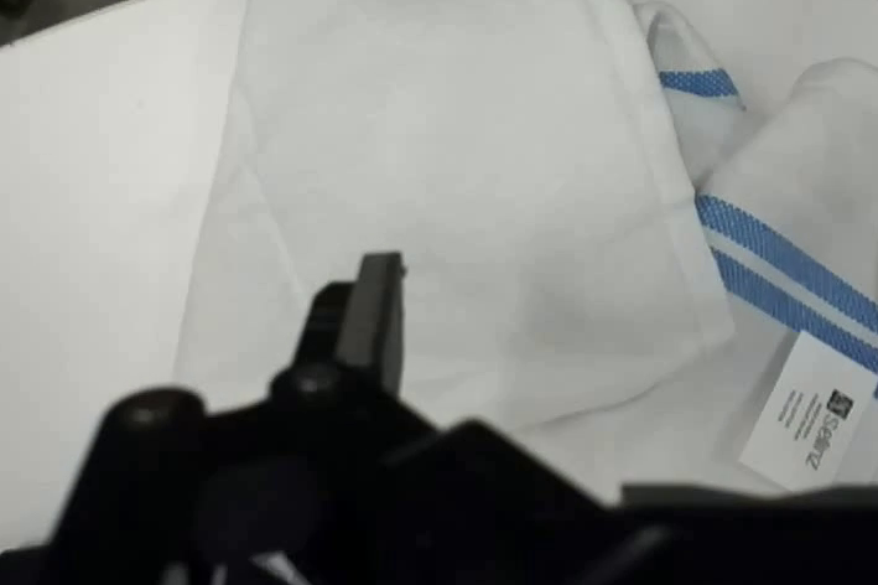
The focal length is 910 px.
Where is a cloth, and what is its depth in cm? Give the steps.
Location: (451, 125)
Edge pixels: (203, 222), (663, 97)
Size in pixels = sqrt((663 - 203)^2 + (222 - 97)^2) = 477 px
Actual size: about 16.9 cm
Distance = focal length * actual size / size in pixels = 910 * 16.9 / 477 = 32.2 cm
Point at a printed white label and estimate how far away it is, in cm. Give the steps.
Location: (819, 398)
Edge pixels: (769, 398), (851, 437)
Size in pixels = sqrt((851 - 769)^2 + (437 - 398)^2) = 91 px
Actual size: about 3.2 cm
Distance = focal length * actual size / size in pixels = 910 * 3.2 / 91 = 32.0 cm
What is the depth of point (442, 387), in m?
0.311
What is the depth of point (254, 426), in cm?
11.3
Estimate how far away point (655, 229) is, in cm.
30.1
